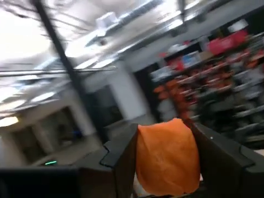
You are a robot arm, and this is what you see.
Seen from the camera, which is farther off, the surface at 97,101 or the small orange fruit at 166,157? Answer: the surface at 97,101
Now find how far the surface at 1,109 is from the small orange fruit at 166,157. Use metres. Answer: 5.39 metres
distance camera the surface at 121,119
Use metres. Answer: 4.84 metres
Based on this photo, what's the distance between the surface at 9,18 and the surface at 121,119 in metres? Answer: 3.12 metres
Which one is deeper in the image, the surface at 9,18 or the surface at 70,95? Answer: the surface at 70,95
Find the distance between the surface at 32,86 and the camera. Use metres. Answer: 4.44 metres
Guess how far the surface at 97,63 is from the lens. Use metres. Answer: 4.66 metres
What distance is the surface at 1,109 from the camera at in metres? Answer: 4.49 metres
